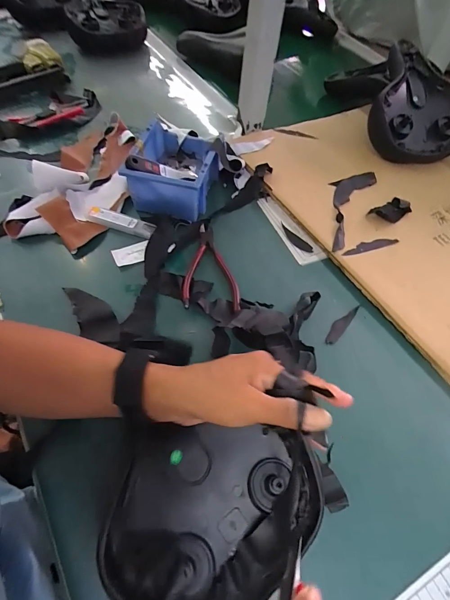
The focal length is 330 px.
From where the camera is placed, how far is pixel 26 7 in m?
0.860

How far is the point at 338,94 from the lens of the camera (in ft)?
2.556

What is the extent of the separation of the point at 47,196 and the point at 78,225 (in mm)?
78

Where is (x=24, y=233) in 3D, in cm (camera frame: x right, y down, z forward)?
(-29.1, -9.7, 47.7)

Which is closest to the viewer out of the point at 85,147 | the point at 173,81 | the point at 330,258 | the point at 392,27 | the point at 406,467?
the point at 406,467

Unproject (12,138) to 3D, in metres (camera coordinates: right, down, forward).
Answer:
(-0.386, -0.294, 0.597)

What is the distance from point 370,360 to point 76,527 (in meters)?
0.363

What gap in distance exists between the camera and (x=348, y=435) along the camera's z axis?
0.364 m

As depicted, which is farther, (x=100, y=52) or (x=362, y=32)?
(x=362, y=32)

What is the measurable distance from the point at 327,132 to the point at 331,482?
0.636 m

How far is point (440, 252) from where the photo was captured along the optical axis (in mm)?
518

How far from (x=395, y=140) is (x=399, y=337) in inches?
15.58

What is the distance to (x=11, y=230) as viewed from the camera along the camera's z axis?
0.482 metres

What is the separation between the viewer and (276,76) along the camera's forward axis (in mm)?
832

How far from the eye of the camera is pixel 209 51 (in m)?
0.797

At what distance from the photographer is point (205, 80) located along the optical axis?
0.824m

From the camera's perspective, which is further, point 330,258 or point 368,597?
point 330,258

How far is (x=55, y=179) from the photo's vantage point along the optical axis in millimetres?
527

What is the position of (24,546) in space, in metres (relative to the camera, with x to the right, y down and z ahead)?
(-0.195, 0.241, 0.320)

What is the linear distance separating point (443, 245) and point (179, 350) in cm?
47.3

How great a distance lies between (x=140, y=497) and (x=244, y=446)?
0.098 meters

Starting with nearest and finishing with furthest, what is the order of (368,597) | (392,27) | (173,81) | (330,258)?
(368,597), (330,258), (173,81), (392,27)

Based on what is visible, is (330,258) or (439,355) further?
(330,258)
